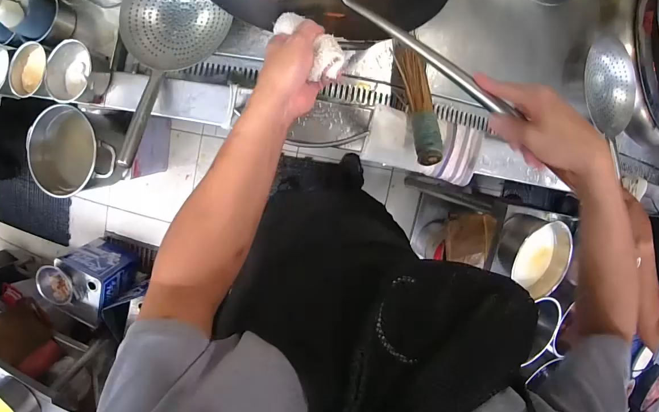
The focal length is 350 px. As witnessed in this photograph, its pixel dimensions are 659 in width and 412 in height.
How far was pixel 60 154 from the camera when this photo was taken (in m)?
0.83

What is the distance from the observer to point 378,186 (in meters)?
1.47

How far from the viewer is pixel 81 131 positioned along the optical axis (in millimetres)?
869

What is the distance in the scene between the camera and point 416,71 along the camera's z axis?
24.41 inches

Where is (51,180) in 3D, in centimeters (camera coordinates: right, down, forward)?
(-82.5, -4.4, 80.6)

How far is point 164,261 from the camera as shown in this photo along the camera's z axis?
1.028ft

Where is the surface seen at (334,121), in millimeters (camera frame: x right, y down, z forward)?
(10, -155, 632)

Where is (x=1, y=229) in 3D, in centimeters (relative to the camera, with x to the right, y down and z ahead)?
(-188.8, 24.0, 138.2)

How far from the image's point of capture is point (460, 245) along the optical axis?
1039 millimetres

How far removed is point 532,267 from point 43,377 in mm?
1333

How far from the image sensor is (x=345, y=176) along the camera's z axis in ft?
4.63

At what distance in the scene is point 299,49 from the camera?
1.102 ft

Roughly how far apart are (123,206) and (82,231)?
0.28 metres

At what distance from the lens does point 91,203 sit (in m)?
1.39

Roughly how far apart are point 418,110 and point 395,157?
0.10 m
